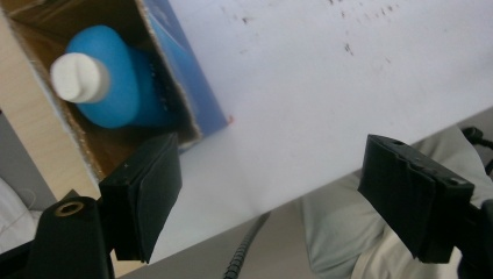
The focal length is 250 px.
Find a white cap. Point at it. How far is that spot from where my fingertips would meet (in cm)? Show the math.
Where the fingertips would meet: at (268, 156), depth ≈ 11.4 cm
White cap: at (79, 73), depth ≈ 15.9 cm
Forward = object depth - fingertip depth = 15.9 - 11.4 = 4.5 cm
Right of the fingertips ≈ -11.6 cm
Down from the fingertips ≈ -4.9 cm
Distance = √(forward² + right² + down²) = √(4.5² + (-11.6)² + (-4.9)²) = 13.4 cm
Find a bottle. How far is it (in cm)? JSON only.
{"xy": [104, 79], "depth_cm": 17.1}
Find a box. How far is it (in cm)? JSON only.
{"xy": [47, 21], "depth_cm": 21.3}
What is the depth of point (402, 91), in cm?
34.9
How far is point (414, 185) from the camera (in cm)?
7.2
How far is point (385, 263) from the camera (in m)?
0.459
